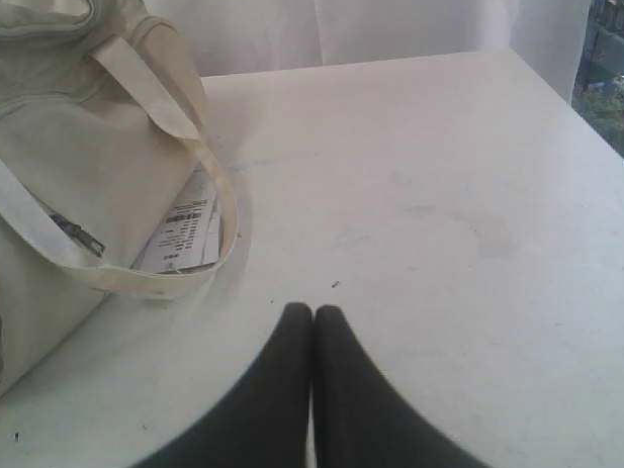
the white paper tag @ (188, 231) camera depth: 41.6 cm
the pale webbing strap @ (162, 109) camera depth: 38.2 cm
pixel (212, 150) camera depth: 53.5 cm
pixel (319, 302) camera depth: 33.8 cm
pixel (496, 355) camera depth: 29.0 cm
